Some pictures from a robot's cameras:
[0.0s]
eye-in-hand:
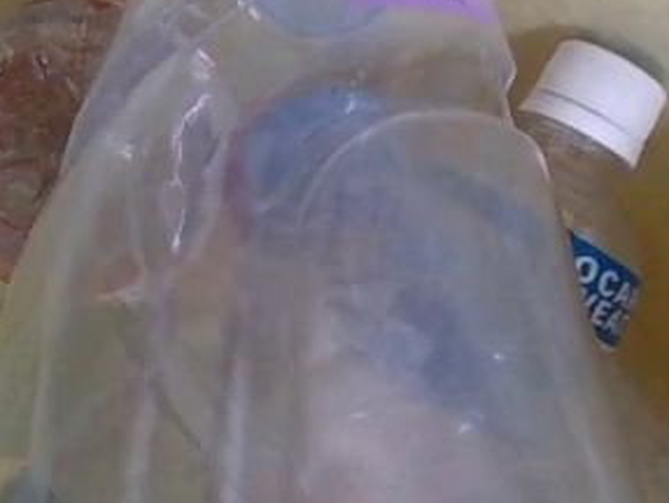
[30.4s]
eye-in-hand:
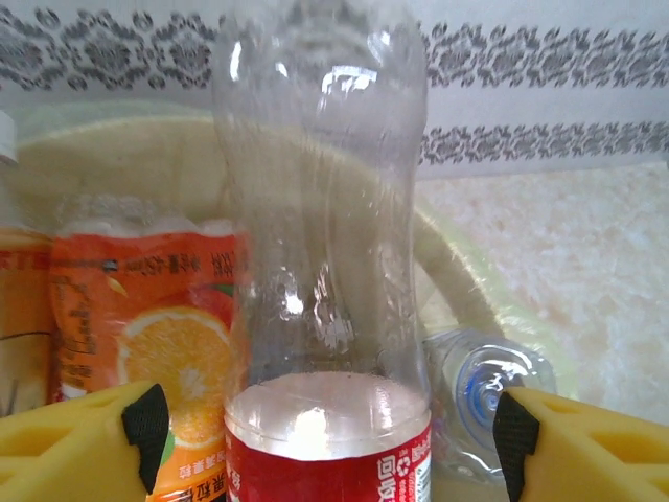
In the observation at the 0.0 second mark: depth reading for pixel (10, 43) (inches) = 7
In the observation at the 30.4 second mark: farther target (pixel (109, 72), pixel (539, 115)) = pixel (539, 115)
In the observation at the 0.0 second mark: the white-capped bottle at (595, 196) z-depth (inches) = 8
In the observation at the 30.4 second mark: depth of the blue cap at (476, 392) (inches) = 5
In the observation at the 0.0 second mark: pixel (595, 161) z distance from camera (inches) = 8
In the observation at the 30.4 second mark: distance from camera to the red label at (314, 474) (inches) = 4
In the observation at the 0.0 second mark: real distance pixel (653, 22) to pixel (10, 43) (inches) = 5
